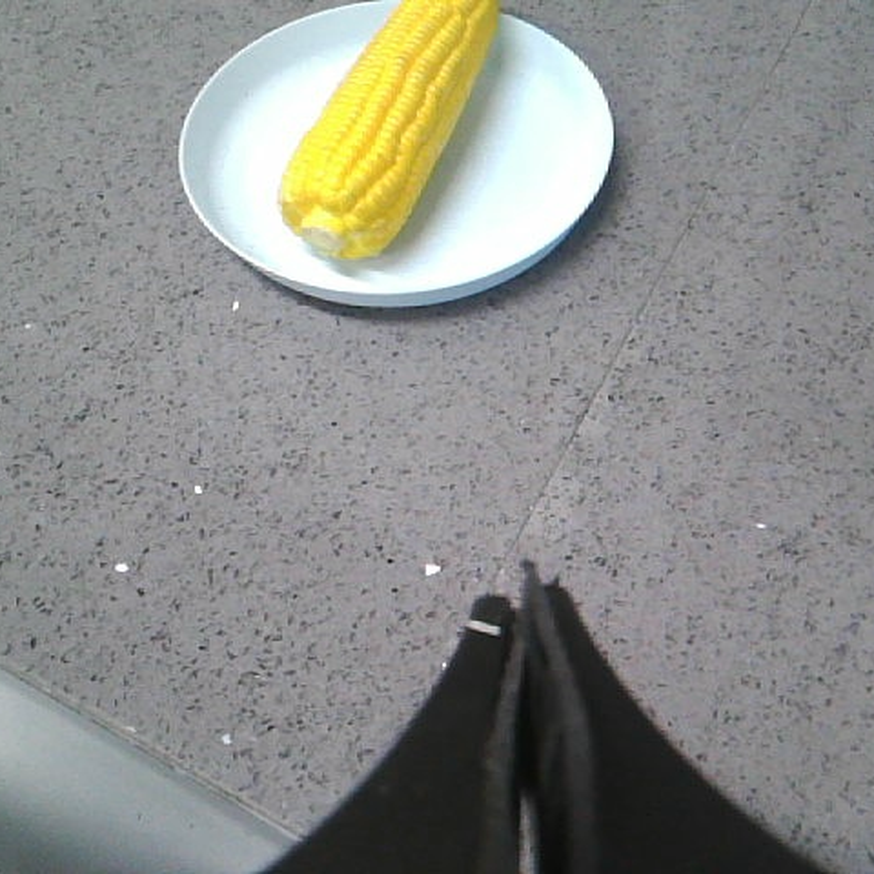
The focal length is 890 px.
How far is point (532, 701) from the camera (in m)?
0.090
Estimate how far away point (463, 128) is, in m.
0.417
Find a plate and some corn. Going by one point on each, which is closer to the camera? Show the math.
Plate: pixel (521, 172), depth: about 40.0 cm
Corn: pixel (355, 177), depth: about 33.7 cm
Comparison: 33.7 < 40.0
Closer: corn
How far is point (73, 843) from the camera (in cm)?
25.6
